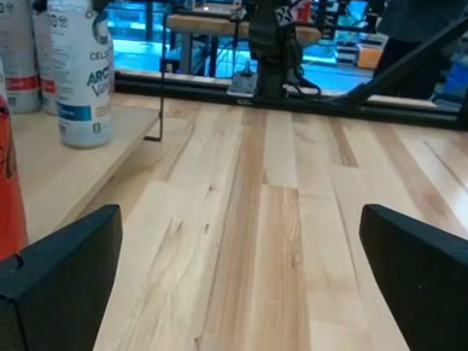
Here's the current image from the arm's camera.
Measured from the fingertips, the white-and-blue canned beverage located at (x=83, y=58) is 33.5 cm away.
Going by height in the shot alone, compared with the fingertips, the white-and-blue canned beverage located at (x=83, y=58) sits higher.
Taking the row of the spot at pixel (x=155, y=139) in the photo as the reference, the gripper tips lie below it.
